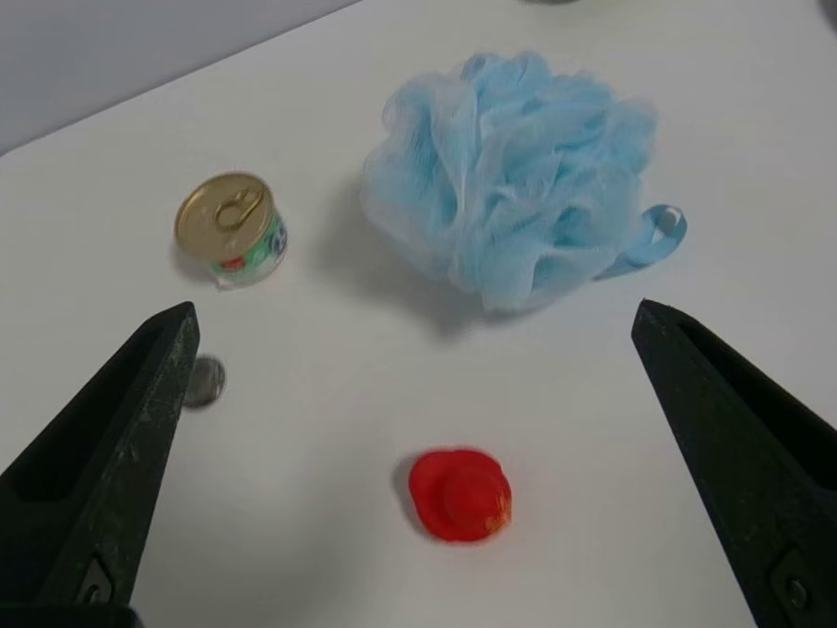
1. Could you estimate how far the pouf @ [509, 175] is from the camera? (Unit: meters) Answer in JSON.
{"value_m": 0.257}
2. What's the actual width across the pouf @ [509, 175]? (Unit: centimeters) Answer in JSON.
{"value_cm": 13.3}
